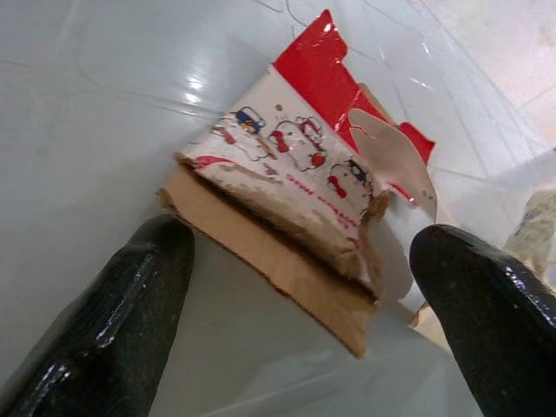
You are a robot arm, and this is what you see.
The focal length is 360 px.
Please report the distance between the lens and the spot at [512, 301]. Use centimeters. 6.5
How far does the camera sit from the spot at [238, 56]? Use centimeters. 16.8
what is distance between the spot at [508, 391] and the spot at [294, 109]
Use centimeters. 12.6
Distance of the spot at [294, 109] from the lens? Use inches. 6.2
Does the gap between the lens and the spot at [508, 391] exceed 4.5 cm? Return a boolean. true
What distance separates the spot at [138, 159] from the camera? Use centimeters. 10.9
